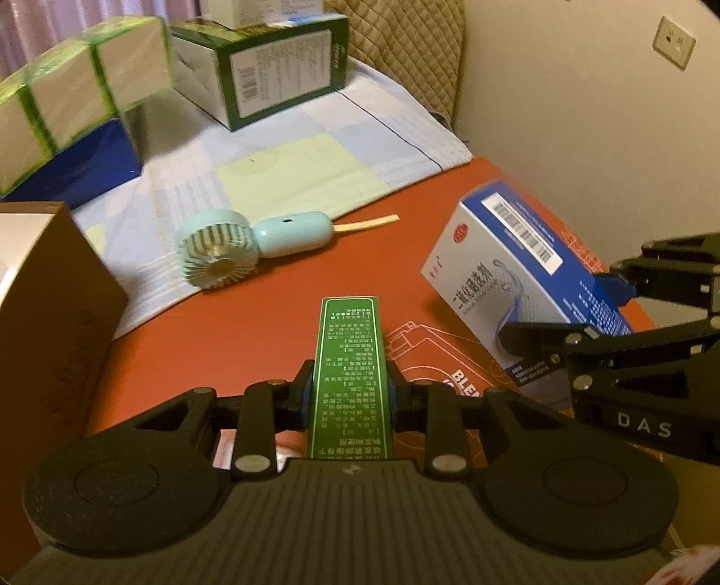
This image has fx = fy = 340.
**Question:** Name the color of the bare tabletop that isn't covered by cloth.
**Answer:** Reddish-orange

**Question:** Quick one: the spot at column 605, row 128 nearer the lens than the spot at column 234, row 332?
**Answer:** no

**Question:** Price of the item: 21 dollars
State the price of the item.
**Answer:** The item costs 21 dollars.

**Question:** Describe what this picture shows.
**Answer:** A black gripper holds a green box with white text above a reddish-orange table, with a handheld fan, a checked cloth and several boxes around it, while another black gripper at the right holds a blue and white box.

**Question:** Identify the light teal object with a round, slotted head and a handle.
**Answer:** A small handheld fan

